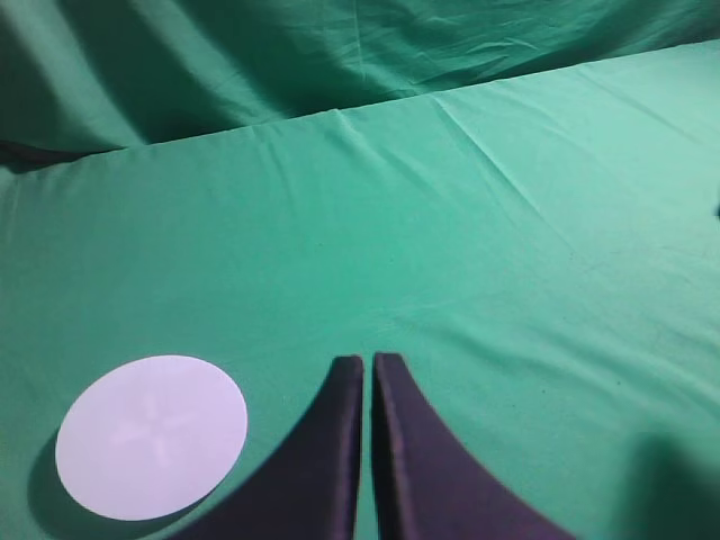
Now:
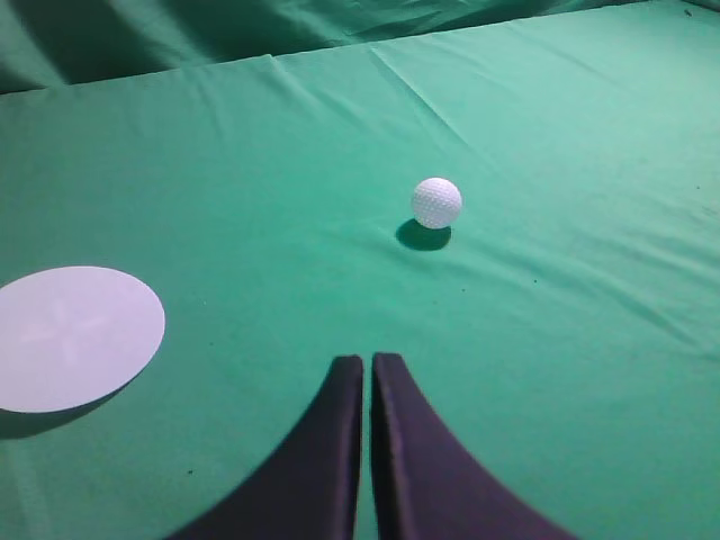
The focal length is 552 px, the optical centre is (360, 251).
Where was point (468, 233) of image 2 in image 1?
[546, 323]
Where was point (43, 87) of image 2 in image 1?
[122, 147]
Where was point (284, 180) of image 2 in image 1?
[355, 256]
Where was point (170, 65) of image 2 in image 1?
[241, 123]
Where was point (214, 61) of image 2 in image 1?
[282, 116]
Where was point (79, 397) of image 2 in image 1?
[171, 504]
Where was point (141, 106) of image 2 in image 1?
[215, 169]
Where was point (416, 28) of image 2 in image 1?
[482, 74]
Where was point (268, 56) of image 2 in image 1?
[335, 111]
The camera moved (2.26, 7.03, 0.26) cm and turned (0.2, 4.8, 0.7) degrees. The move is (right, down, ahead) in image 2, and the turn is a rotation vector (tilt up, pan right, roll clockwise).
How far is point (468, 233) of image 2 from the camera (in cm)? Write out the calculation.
Match in image 1: (546, 323)
Lens distortion: small
Corrected for the turn = (546, 323) rotated by (-0.2, -4.8, -0.7) degrees = (497, 321)
Disparity in y = 321 - 233 = 88 px
Pixels from centre = 321 - 251 = 70 px
Depth = (focal length * move down - pixels from centre * move ahead) / disparity = (552 * 7.03 - 70 * 0.26) / 88 = (3880.56 - 18.2) / 88 = 3862.36 / 88 = 43.9 cm
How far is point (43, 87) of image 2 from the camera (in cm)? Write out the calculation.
Match in image 1: (122, 147)
Lens distortion: small
Corrected for the turn = (122, 147) rotated by (-0.2, -4.8, -0.7) degrees = (64, 148)
Disparity in y = 148 - 87 = 61 px
Pixels from centre = 148 - 251 = -103 px
Depth = (focal length * move down - pixels from centre * move ahead) / disparity = (552 * 7.03 - (-103) * 0.26) / 61 = (3880.56 - (-26.78)) / 61 = 3907.34 / 61 = 64.1 cm
